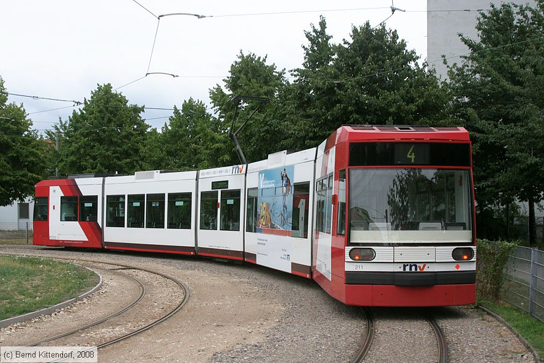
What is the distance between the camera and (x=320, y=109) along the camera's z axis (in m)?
21.2

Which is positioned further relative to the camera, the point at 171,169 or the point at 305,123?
the point at 171,169

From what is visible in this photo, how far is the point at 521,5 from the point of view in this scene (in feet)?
76.1

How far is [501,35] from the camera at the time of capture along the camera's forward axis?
2319cm

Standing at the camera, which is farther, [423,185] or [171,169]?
[171,169]

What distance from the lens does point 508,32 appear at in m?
23.4

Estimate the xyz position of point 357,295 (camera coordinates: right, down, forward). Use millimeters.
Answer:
(1285, 1729, 8786)

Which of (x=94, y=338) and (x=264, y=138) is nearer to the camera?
(x=94, y=338)

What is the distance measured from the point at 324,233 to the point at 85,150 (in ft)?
104

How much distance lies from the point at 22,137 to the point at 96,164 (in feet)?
19.4

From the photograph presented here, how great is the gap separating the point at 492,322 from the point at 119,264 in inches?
500

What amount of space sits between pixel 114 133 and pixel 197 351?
3445 centimetres

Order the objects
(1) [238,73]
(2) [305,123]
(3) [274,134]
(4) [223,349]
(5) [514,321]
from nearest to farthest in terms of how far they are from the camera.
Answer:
1. (4) [223,349]
2. (5) [514,321]
3. (2) [305,123]
4. (3) [274,134]
5. (1) [238,73]

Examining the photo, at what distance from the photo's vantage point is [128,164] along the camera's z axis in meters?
39.8

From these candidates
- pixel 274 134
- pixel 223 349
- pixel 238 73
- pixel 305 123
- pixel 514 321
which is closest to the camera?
pixel 223 349

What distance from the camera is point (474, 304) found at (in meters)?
9.85

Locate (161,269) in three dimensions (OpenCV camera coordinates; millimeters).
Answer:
(-3216, 2572, 16988)

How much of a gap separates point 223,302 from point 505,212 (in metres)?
20.9

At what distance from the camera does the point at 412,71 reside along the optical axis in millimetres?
21541

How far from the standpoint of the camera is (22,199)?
3512 centimetres

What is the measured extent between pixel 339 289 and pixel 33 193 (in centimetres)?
2920

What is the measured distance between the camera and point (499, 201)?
22.9 m

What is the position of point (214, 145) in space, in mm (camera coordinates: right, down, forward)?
(-3110, -1920, 31459)
